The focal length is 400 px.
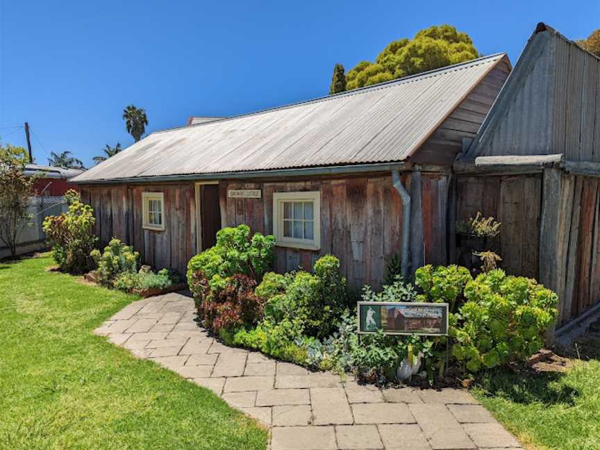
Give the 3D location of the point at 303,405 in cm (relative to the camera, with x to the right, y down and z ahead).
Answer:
(3, 183, 409)

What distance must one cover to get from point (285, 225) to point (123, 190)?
5919 mm

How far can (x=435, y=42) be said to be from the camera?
19438 millimetres

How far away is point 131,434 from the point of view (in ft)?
11.8

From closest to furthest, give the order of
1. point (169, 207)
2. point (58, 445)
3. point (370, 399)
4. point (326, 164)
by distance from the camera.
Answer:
1. point (58, 445)
2. point (370, 399)
3. point (326, 164)
4. point (169, 207)

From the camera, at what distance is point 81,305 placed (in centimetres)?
771

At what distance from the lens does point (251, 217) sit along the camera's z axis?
7.75 metres

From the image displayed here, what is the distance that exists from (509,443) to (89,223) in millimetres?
11072

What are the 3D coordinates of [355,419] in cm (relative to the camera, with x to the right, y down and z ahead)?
(53, 184, 384)

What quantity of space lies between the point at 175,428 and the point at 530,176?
5405mm

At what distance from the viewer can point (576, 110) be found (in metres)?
6.00

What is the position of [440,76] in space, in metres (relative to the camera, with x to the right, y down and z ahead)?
(2.75, -2.92, 7.93)

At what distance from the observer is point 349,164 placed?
575 cm

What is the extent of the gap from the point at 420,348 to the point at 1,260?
14426 millimetres

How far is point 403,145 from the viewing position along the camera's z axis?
559cm

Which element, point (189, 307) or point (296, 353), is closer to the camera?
point (296, 353)

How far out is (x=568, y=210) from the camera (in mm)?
5719

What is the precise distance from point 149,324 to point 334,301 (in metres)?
3.21

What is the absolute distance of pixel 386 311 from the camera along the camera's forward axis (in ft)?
14.9

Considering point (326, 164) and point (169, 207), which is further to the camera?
point (169, 207)

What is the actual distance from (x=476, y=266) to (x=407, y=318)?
2187mm

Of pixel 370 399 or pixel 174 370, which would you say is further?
pixel 174 370

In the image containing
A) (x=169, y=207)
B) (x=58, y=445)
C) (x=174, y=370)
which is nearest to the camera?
(x=58, y=445)
